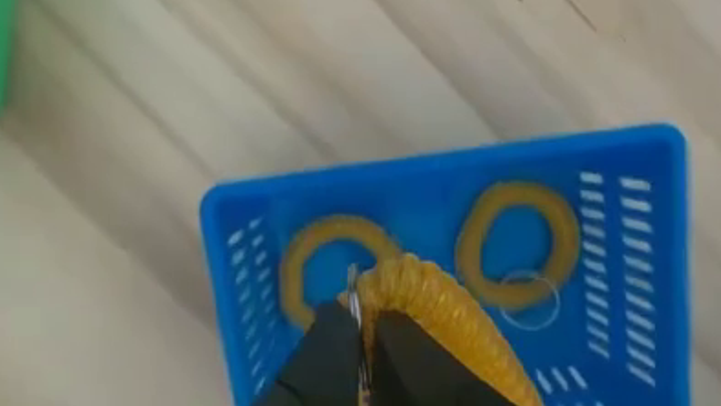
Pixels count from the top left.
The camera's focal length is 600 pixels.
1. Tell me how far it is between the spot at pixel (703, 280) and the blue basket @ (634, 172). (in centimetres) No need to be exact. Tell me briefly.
About 9 centimetres apart.
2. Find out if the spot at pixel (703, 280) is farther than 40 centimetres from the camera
No
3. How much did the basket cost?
I can't tell the basket's price from a photo.
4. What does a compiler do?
It translates source code into a form a computer can run, such as machine code.
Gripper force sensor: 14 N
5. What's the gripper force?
14 N
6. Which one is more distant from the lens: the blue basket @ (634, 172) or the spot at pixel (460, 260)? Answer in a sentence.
The spot at pixel (460, 260) is further.
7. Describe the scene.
A blue plastic basket with slotted sides sits on a pale, wood-look surface. Two yellowish rings and a thin, clear ring are in it, and a ridged, orange-yellow coiled item is at the dark gripper fingers. Part of something green shows at the left edge.
